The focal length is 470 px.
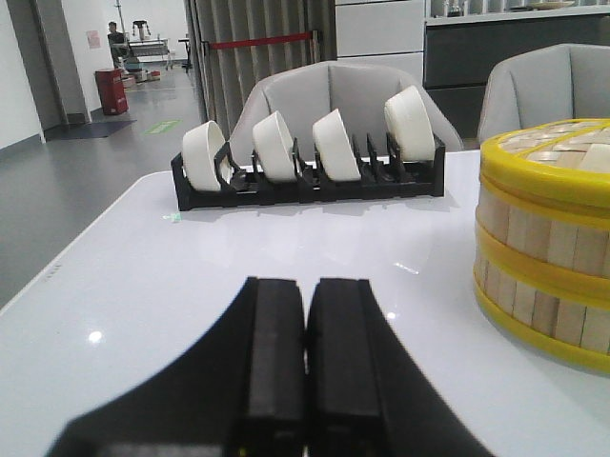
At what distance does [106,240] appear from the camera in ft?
2.075

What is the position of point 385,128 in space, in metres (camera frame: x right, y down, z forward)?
(0.177, -0.176, 1.037)

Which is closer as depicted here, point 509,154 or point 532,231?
point 532,231

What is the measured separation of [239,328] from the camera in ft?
0.305

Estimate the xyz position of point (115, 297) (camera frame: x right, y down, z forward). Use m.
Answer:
(-0.201, 0.096, 0.498)

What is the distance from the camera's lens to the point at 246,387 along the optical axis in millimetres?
78

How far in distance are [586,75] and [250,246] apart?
0.883m

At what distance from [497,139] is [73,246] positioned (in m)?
0.530

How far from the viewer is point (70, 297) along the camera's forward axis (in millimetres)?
504

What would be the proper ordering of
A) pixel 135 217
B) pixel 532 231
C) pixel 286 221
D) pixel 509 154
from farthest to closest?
pixel 135 217 → pixel 286 221 → pixel 509 154 → pixel 532 231

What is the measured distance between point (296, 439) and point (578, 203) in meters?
0.310

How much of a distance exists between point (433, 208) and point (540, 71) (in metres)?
0.605

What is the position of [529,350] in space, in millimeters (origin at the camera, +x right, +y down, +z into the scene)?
(179, 115, 378)

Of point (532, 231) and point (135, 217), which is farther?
point (135, 217)

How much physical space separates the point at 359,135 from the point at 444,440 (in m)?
1.012

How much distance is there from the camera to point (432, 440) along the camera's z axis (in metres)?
0.067

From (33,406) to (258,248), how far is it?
0.933 feet

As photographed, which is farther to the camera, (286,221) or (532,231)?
(286,221)

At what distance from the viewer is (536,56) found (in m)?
1.059

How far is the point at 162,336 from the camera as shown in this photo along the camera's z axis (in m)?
0.428

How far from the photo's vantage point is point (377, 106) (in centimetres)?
103.9

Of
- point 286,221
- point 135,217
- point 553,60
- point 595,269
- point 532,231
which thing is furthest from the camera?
point 553,60

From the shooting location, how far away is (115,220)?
694mm
